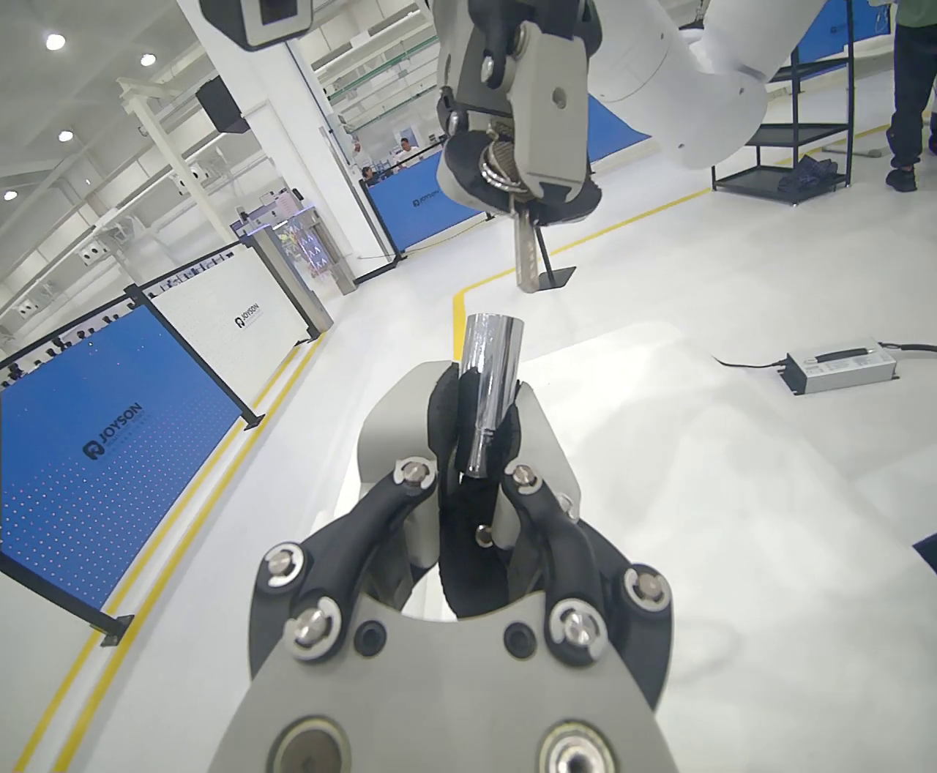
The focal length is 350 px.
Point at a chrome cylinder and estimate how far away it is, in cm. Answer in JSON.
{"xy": [493, 337], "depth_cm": 10.7}
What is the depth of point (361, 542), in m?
0.07
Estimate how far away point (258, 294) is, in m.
3.20
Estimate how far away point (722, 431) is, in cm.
38.5
